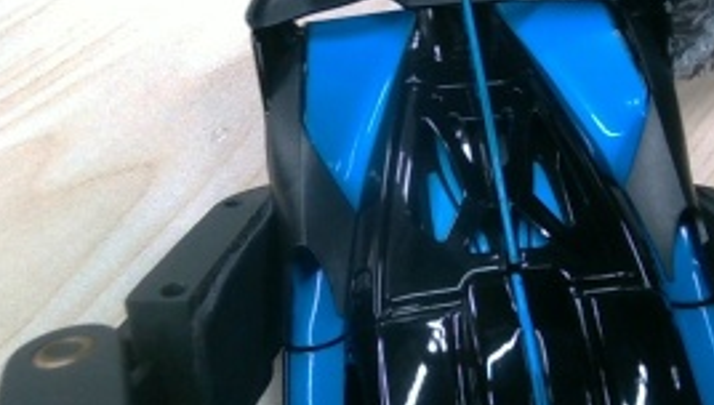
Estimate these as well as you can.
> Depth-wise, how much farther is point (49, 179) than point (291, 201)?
by 0.042 meters
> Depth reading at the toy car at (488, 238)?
Close to 0.075 meters.
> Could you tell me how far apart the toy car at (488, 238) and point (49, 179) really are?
Looks like 0.093 meters.
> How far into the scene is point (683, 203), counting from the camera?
0.073 meters.
